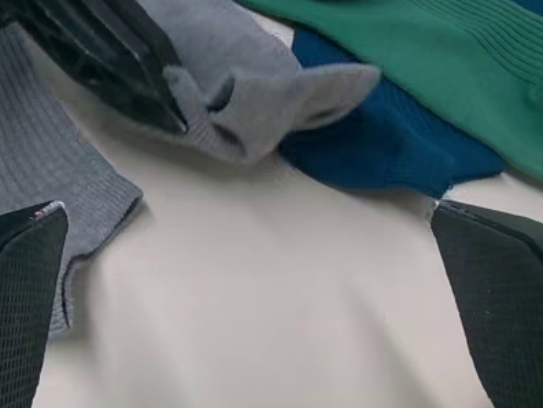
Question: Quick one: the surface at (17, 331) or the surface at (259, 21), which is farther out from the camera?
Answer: The surface at (259, 21), it's more distant.

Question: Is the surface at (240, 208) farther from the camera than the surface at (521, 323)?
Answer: Yep.

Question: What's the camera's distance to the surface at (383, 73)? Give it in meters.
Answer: Its depth is about 0.254 meters.

